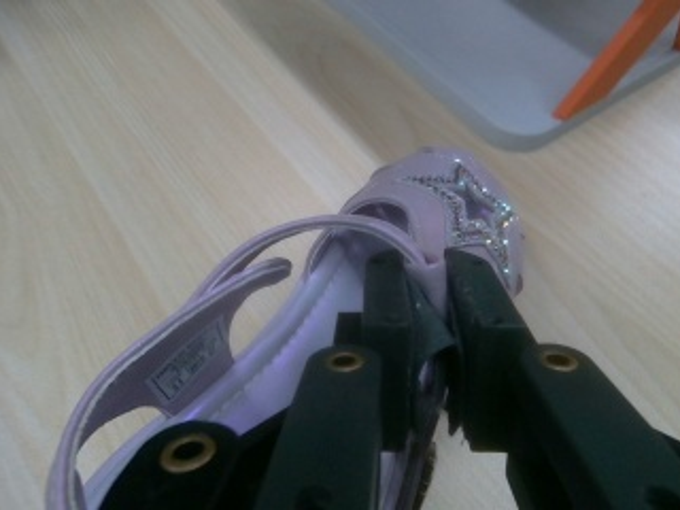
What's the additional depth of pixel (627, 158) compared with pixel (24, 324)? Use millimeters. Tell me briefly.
Just about 37 mm.

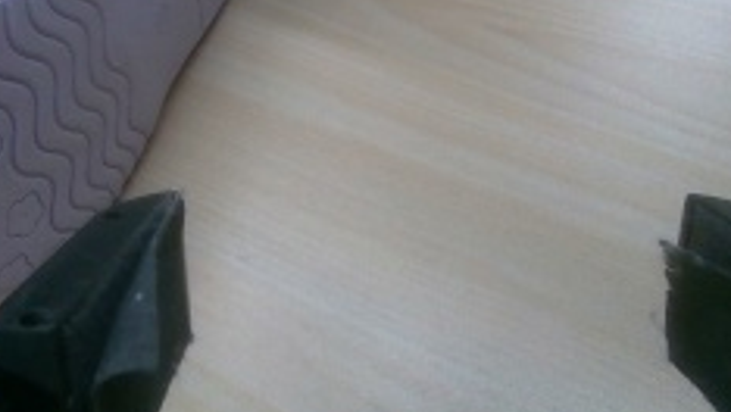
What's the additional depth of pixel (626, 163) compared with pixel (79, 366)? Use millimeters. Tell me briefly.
Just about 113 mm.

